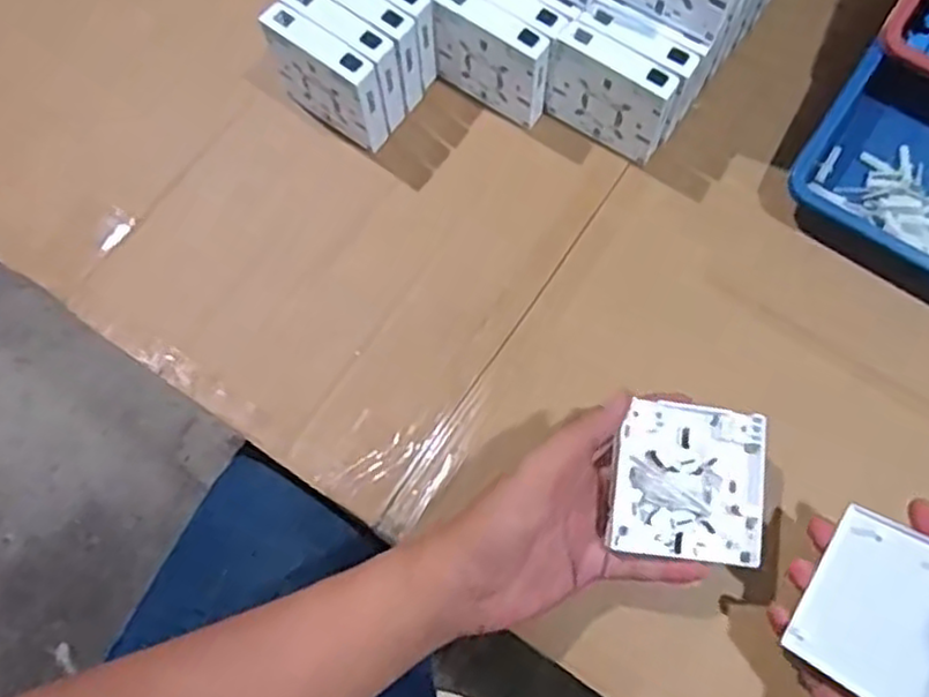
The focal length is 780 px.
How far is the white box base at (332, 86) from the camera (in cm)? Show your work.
Opposite edges: (274, 2), (375, 152)
Physical size ≈ 12.8 cm
Apparent size = sqrt((375 - 274)^2 + (152 - 2)^2) = 181 px
Distance from the camera = focal length * physical size / apparent size = 780 * 12.8 / 181 = 55.2 cm
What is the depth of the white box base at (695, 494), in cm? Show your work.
Opposite edges: (682, 401), (682, 560)
Physical size ≈ 9.2 cm
Apparent size = 560 - 401 = 159 px
Distance from the camera = focal length * physical size / apparent size = 780 * 9.2 / 159 = 45.1 cm
